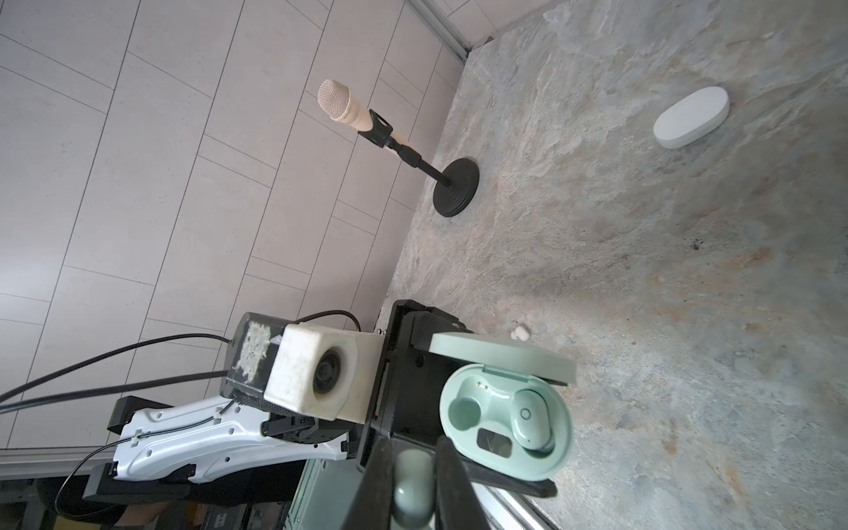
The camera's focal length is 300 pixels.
Can you tell whether the mint-green charging case at (481, 387) is broader than 3.9 cm? Yes or no? -> Yes.
Tell me the distance from the camera to the mint-green charging case at (481, 387). Answer in centimetres. -> About 12.4 cm.
